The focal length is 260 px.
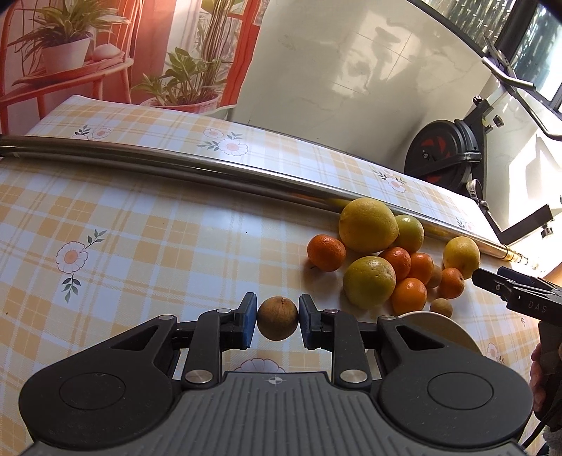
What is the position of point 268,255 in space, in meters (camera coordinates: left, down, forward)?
(0.006, 0.016, 0.227)

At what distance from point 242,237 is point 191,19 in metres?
0.783

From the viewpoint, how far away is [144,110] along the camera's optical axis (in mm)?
323

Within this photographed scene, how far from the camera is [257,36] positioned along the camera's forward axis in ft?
2.569

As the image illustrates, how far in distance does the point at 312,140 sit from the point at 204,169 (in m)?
1.257

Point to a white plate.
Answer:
(442, 330)

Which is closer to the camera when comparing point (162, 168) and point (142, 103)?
point (162, 168)

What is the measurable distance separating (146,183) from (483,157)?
1.177 m

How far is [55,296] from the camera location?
14.0 cm

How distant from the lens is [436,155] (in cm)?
105.2

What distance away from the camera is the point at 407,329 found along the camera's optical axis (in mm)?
83

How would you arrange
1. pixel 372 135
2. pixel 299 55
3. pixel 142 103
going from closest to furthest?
pixel 142 103 → pixel 299 55 → pixel 372 135

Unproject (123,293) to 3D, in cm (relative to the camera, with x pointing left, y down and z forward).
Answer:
(11.1, 4.1, 16.5)

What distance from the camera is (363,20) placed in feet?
2.773

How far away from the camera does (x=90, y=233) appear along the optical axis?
0.182 metres

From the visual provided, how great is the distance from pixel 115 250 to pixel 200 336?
0.480ft

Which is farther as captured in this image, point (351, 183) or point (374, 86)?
point (374, 86)

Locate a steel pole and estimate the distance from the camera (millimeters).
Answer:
[175, 168], 235 millimeters

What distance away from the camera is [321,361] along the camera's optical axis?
0.590ft

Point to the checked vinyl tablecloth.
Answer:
(140, 239)
